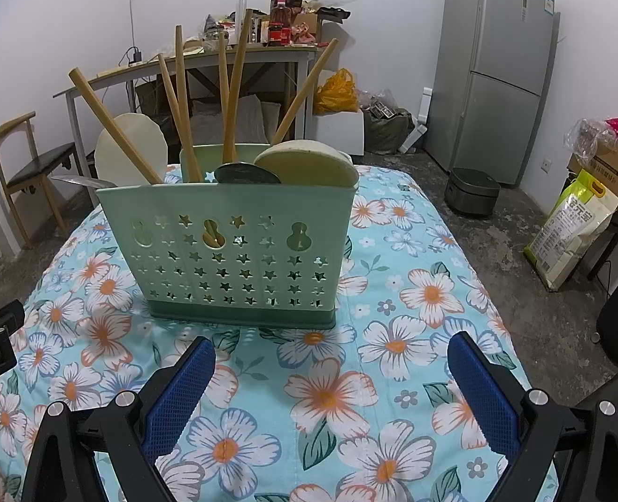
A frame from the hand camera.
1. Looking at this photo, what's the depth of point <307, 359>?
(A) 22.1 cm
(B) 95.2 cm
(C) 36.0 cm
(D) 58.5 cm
A
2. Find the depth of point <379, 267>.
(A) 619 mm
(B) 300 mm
B
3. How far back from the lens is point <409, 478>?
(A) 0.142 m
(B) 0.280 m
A
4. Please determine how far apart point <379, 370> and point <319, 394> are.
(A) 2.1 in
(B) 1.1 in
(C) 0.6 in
A
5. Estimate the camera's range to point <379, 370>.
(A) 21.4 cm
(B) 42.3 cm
A
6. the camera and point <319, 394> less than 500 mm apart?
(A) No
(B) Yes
B
